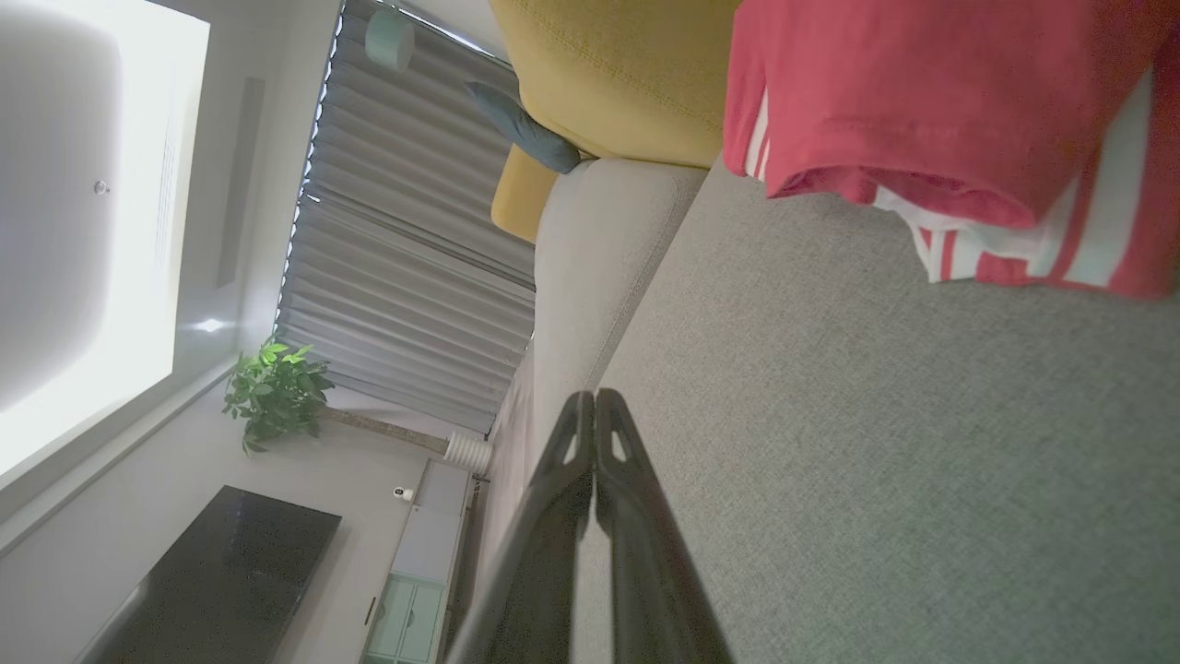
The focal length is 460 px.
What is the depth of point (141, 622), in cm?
194.6
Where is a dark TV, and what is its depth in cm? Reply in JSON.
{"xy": [222, 581], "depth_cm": 225.1}
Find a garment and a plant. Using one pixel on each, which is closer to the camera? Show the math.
Garment: at (921, 102), depth ≈ 12.0 cm
Plant: at (276, 391), depth ≈ 326.0 cm
Compare the depths: 12.0 < 326.0
Answer: garment
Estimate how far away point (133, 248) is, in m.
2.488
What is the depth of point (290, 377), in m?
3.307
